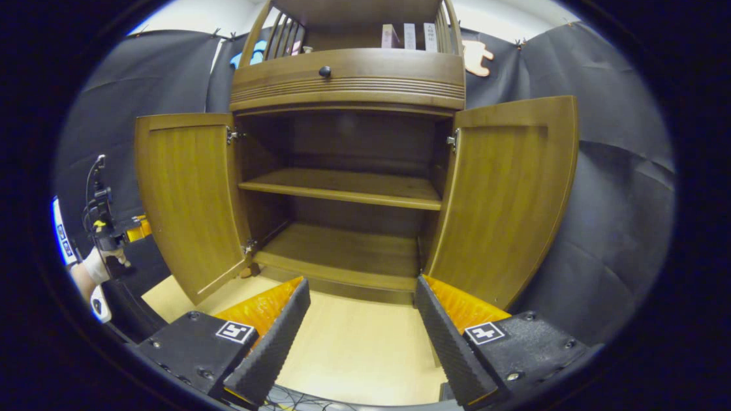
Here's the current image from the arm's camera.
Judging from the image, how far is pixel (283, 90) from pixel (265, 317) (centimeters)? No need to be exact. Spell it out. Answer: Forty-nine centimetres
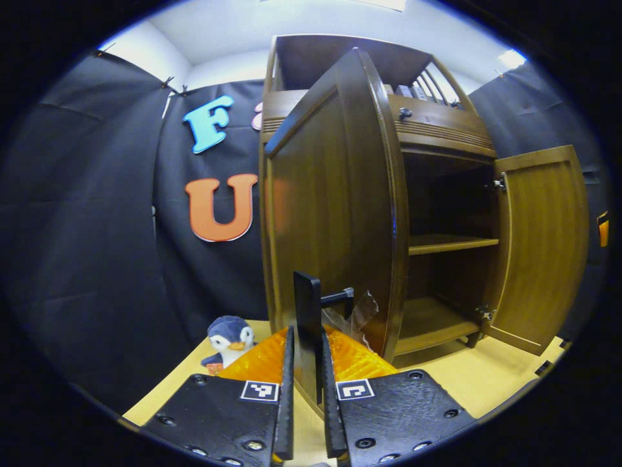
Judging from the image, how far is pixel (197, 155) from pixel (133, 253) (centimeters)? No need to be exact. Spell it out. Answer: Fifty-two centimetres
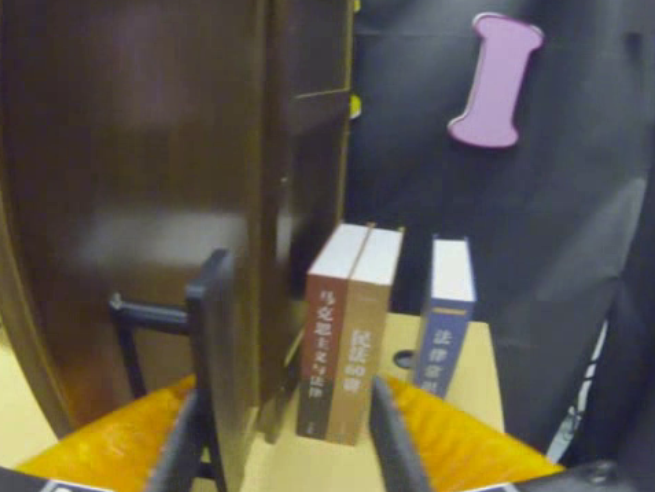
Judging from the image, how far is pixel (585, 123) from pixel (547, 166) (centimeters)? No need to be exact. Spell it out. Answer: Fourteen centimetres
